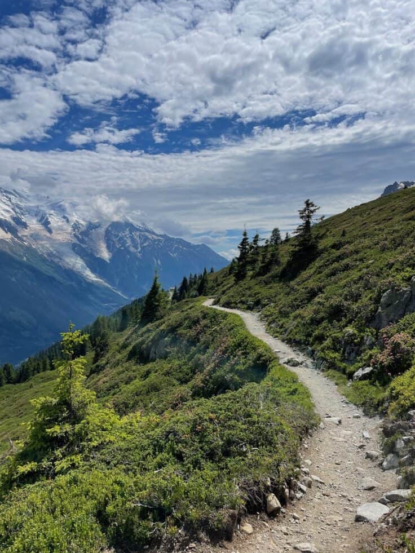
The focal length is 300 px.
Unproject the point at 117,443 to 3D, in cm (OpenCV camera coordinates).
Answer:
(-369, 683, 1203)

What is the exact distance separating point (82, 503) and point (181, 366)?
2428cm

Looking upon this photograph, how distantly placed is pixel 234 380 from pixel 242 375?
0.83m

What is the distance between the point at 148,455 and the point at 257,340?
17.2m

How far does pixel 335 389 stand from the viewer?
16867 mm

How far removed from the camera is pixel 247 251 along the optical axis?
73795 mm

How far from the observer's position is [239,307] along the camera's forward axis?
45460mm

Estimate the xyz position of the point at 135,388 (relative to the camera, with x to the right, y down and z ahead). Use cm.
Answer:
(-780, 1217, 3206)

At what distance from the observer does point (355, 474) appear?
9261 millimetres

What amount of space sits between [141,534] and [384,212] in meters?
65.6

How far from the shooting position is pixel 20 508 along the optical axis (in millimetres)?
8248

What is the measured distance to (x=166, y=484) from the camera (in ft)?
26.8

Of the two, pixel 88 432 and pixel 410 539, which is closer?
pixel 410 539

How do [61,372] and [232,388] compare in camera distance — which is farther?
[232,388]

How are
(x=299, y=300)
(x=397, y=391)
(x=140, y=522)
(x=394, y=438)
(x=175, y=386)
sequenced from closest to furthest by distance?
(x=140, y=522) → (x=394, y=438) → (x=397, y=391) → (x=175, y=386) → (x=299, y=300)

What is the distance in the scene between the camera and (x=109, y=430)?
13668 mm

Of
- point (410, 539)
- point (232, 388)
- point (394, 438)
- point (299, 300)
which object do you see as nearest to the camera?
point (410, 539)

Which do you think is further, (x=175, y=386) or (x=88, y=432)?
(x=175, y=386)

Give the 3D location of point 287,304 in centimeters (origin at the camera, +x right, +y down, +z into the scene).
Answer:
(938, 337, 3489)

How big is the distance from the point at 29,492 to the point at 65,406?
483 centimetres

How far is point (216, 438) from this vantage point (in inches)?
400

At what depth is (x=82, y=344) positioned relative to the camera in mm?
13499

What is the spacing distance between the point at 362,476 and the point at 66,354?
13685 millimetres
